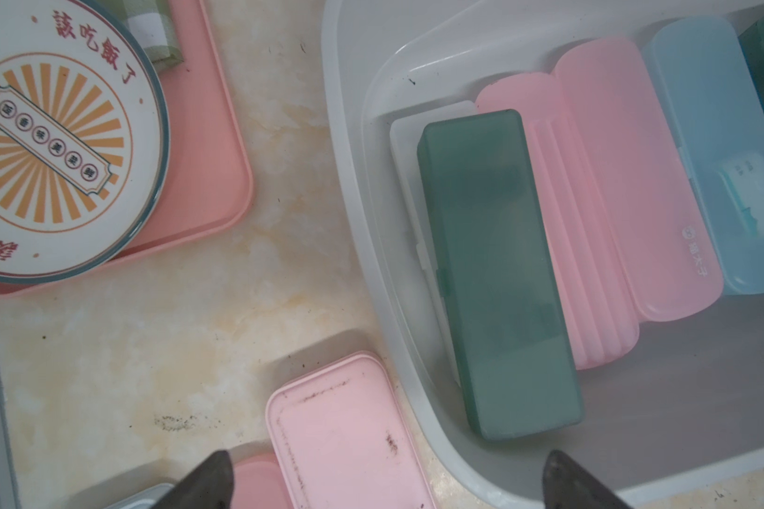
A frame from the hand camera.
Distance from the end of the fingers to the green checked cloth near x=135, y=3, please. Measure in millimeters. Roughly is fine.

Around 350 mm

Distance from the end of the fingers to the light blue case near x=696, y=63, please. Measure in millimeters. Roughly is fine.

Around 356 mm

Distance from the end of the fingers to the pink tray near x=341, y=437, please. Measure in millimeters. Roughly is fine.

Around 131 mm

